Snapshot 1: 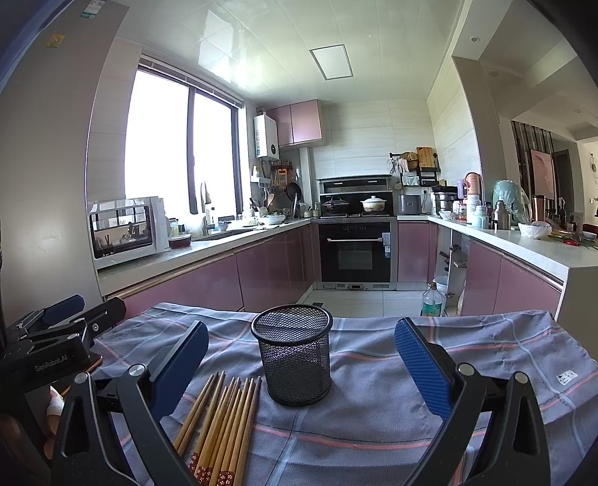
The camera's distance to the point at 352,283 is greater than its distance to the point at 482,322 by 2.17 metres.
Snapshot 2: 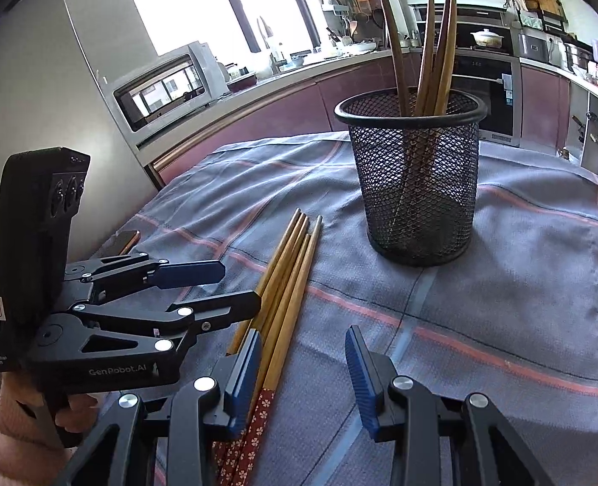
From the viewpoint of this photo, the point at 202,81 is 0.72 metres away.
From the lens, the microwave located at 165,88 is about 0.66 metres away.
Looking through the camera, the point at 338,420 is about 0.10 metres away.
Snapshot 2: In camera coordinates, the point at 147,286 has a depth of 0.17 metres.
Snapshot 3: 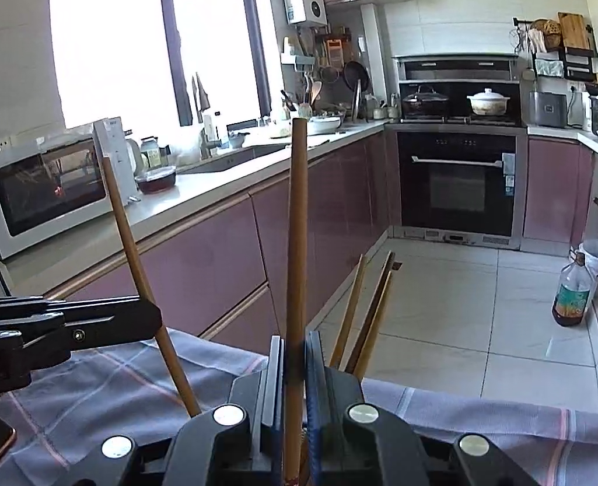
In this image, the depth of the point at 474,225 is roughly 2.15 metres.
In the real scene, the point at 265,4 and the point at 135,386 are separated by 2.39 metres, point to point.
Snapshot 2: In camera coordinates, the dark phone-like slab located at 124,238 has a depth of 0.33 metres.
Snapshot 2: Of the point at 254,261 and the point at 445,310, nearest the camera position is the point at 445,310.
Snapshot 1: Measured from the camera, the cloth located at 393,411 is 0.20 metres away.
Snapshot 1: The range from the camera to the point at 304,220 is 2.31 metres.
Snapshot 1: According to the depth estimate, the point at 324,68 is 1.65 metres from the camera.
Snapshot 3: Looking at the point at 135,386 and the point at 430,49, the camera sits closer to the point at 135,386.
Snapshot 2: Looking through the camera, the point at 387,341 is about 0.13 metres away.
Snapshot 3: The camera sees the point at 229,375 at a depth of 0.38 metres.
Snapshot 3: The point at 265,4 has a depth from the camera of 1.99 metres.
